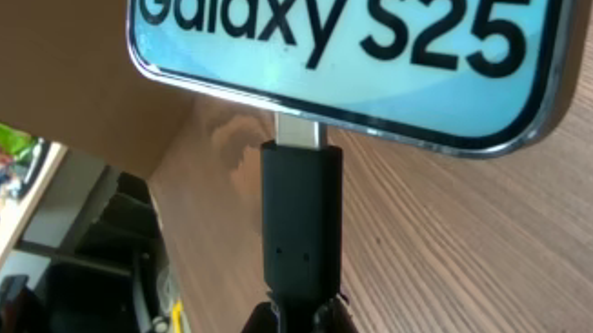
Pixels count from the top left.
Input: Depth to the point at [17, 37], please. Answer in inches. Roughly is fine.
Output: About 29 in
Input: distance camera the point at [311, 6]
Answer in inches. Roughly is fine.
Output: About 3 in
Input: Determine whether the point at [128, 257] is positioned at a distance of less than 40 in from the camera. (yes/no)
Output: No
Input: What is the distance between the camera and the point at [364, 312], in inches? Roughly is fine.
Output: About 18 in
Input: Does the point at [139, 199] or the point at [271, 11] sit farther from the camera?
Output: The point at [139, 199]
Input: Depth of the point at [304, 33] from the viewer, in inches? Roughly is fine.
Output: About 3 in
Input: what is distance between the point at [128, 257] and the point at [271, 11]
Answer in inches. Roughly is fine.
Output: About 102 in
